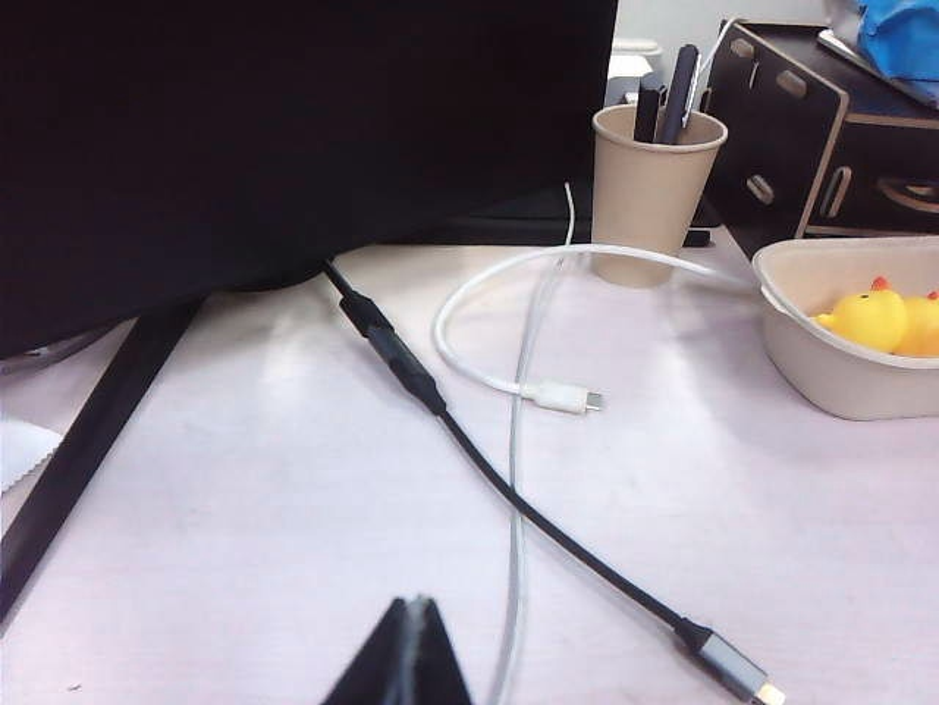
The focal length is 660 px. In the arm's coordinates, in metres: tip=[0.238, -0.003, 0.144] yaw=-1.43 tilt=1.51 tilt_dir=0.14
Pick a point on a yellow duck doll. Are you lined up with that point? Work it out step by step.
Yellow duck doll: at (878, 319)
Spot straight below the gripper: below the picture
Gap right in the picture ≈ 0.209 m
Gap up in the picture ≈ 0.234 m
Picture right, in the arm's axes = (cos(yaw), sin(yaw)) = (cos(-1.43), sin(-1.43)) = (0.140, -0.990)
Picture up, in the arm's axes = (-sin(yaw), cos(yaw)) = (0.990, 0.140)
Move = gap right · picture right + gap up · picture up = 0.209 · (0.140, -0.990) + 0.234 · (0.990, 0.140) = (0.261, -0.174) m
Goal = tip + move = (0.238, -0.003) + (0.261, -0.174) = (0.499, -0.177) m
Distance to move = √(0.261² + (-0.174)²) = 0.314 m
Lined up (within 0.02 m)? 0.314 ≥ 0.02, so no
